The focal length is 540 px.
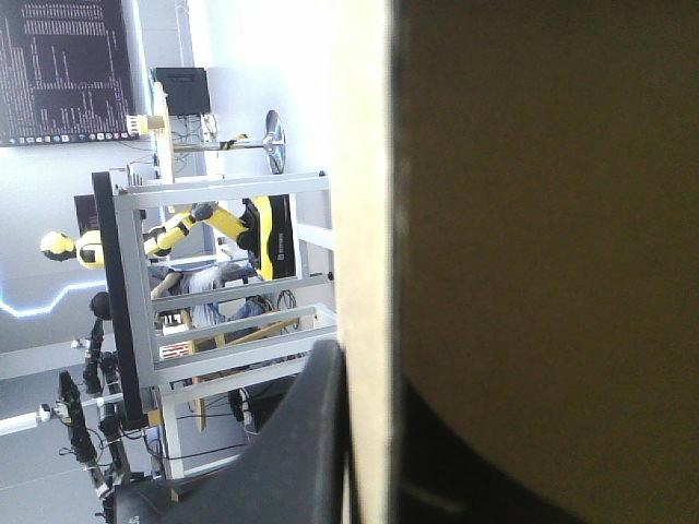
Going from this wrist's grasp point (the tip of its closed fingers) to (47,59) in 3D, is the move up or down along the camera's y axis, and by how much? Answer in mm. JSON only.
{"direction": "up", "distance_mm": 1800}

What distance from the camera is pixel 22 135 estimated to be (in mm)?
5425

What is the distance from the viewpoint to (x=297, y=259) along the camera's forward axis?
3.355 metres

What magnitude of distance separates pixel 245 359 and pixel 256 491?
1967 mm

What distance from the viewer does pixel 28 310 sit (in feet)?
16.711

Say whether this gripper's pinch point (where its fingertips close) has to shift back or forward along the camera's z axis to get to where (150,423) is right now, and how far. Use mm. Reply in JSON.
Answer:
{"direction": "forward", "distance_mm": 1833}

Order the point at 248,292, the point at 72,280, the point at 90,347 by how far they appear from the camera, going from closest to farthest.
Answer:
the point at 90,347
the point at 248,292
the point at 72,280

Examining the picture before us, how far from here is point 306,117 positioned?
3218 mm

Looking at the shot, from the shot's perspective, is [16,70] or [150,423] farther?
[16,70]

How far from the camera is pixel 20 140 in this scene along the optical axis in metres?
5.407

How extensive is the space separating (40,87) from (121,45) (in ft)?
2.999

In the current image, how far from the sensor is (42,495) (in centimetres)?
340.1

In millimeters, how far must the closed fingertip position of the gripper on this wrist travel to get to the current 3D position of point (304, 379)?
26

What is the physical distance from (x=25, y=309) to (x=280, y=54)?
3542 mm

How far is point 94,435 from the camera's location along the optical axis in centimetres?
200.6

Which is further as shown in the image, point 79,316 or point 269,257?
point 79,316

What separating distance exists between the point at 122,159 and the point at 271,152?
260.8cm

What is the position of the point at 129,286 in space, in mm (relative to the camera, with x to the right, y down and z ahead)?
(-684, 164, 1722)

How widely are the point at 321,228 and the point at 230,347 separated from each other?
3.633 feet

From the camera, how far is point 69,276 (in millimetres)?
5241

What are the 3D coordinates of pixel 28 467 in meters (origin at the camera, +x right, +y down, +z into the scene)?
(-2.106, 1.554, 3.632)

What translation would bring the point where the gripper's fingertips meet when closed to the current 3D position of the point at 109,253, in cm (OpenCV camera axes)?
(-71.9, 2.6, 153.7)

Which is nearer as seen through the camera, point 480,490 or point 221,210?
point 480,490

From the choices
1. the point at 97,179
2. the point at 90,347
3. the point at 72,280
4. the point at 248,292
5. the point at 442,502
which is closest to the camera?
the point at 442,502

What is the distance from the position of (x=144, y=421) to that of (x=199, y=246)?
344.6cm

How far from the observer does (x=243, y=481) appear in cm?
6.8

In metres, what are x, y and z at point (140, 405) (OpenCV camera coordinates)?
(-0.664, 0.554, 1.765)
